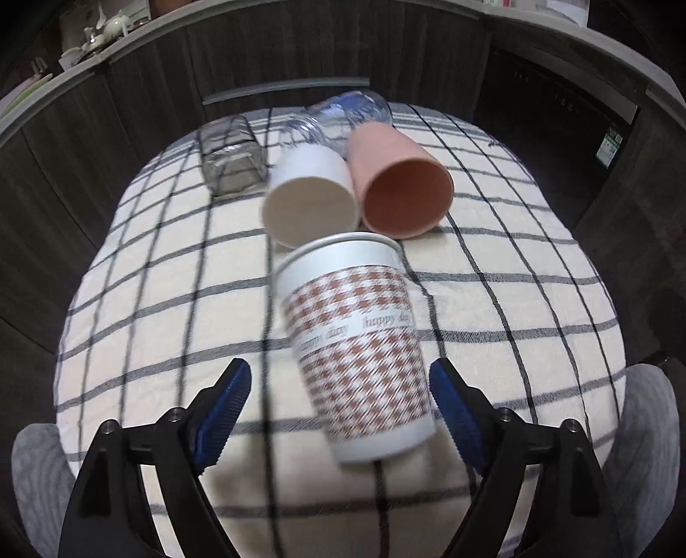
Operator: Locate a pink cup with one point.
Robot: x=399, y=185
Operator: Tell me the distance from the viewpoint to the spot at x=482, y=353.
Robot: 15.7 cm.
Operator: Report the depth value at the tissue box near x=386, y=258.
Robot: The camera can't see the tissue box from here.
Operator: how far away is the white cup near x=309, y=198 from the camera in this shot
Robot: 16.1 cm.
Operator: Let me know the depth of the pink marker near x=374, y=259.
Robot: I don't see any pink marker in this image.
Operator: please estimate depth for the paper cup near x=356, y=339
Robot: 10.0 cm.
